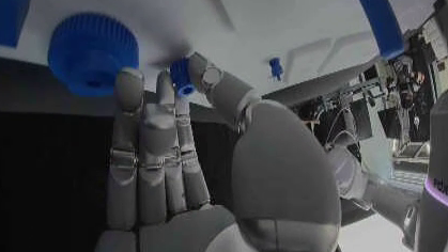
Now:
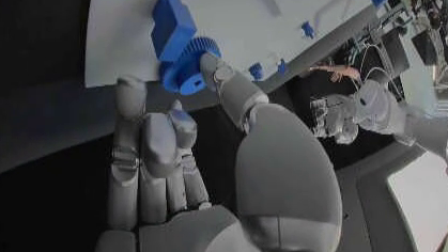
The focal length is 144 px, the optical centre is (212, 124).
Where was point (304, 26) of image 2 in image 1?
[272, 62]
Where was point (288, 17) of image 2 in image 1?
[247, 41]
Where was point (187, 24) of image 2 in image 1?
moved
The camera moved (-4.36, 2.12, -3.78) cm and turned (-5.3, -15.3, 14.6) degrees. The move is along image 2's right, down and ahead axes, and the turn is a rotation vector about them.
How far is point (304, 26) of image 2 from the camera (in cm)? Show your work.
Match in image 1: (272, 62)
Lens distortion: too large to triangulate
Estimated depth ≈ 16.7 cm
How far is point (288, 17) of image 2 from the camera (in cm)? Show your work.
Match in image 1: (247, 41)
Lens distortion: too large to triangulate
Estimated depth ≈ 13.9 cm
